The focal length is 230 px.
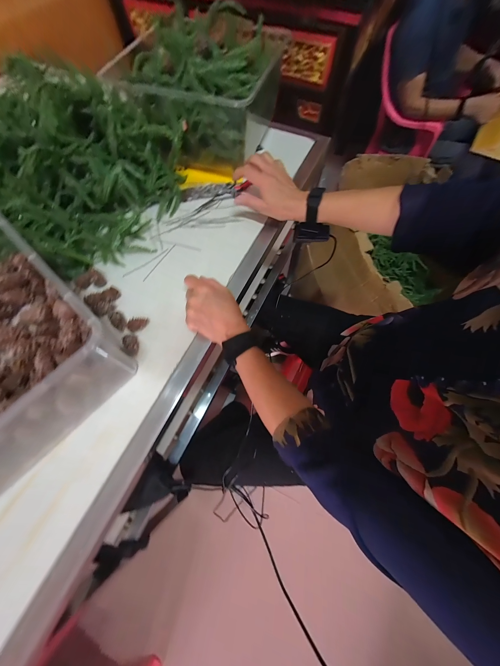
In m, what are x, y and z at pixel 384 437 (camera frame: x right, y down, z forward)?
(0.146, 0.114, 0.246)

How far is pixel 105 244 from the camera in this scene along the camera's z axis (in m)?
0.404

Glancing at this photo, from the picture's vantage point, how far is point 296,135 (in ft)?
1.937

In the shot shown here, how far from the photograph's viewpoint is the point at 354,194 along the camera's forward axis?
38.1 centimetres

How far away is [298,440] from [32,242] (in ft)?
1.670

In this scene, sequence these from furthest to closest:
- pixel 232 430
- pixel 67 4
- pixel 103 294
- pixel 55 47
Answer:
pixel 55 47, pixel 67 4, pixel 232 430, pixel 103 294

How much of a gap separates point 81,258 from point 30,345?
158mm

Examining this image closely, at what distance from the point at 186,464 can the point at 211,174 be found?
26.64 inches

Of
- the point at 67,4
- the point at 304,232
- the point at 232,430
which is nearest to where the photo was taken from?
the point at 304,232

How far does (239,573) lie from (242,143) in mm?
1689

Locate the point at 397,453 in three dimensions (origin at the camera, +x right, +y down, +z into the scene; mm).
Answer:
(144, 118, 222)

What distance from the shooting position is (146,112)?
450mm

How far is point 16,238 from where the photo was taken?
0.271 metres

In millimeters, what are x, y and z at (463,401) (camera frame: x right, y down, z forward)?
(179, 58, 191)

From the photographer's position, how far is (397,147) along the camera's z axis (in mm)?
1133

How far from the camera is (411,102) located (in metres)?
0.972

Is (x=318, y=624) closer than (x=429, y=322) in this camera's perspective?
No

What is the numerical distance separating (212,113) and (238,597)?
5.838 feet

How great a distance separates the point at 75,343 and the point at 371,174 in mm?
1369

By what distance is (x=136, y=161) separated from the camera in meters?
0.453

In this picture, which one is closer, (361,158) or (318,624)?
(318,624)

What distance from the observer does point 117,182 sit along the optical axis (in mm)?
419

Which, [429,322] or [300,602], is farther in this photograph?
[300,602]
